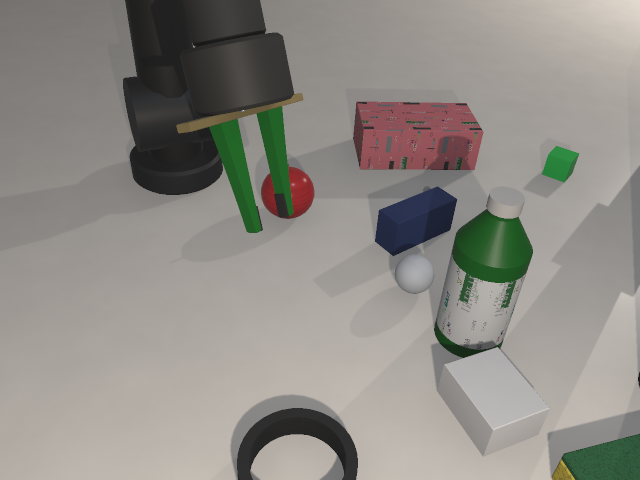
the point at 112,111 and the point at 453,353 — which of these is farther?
the point at 112,111

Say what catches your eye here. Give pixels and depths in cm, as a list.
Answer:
- bottle (484, 276): 51.8 cm
- block (415, 220): 69.0 cm

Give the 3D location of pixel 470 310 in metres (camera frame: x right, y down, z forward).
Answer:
(0.139, 0.065, 0.546)

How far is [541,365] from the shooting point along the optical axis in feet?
1.901

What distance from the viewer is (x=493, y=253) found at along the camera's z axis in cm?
50.9

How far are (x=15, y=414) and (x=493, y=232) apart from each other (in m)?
0.439

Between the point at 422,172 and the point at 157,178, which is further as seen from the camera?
the point at 422,172

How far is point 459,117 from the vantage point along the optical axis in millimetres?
865

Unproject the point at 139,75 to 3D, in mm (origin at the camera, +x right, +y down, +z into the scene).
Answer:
(-221, -201, 724)

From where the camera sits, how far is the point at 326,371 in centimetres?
56.1

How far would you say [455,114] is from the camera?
87.2cm

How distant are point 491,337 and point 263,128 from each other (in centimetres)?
29.3

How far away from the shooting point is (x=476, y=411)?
1.609ft

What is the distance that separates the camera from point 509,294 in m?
0.532

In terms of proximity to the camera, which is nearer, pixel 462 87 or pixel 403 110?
pixel 403 110

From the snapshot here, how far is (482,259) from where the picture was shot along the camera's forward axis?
0.512 meters

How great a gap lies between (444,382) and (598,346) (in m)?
0.187

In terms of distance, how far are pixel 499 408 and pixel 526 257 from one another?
0.131 meters
